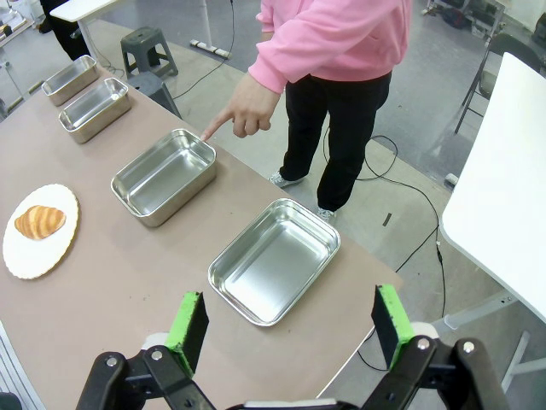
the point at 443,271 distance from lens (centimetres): 137.8
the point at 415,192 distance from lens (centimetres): 161.3
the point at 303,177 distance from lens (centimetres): 158.1
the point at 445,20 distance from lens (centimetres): 288.1
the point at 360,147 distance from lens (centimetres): 109.4
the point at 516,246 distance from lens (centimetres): 50.0
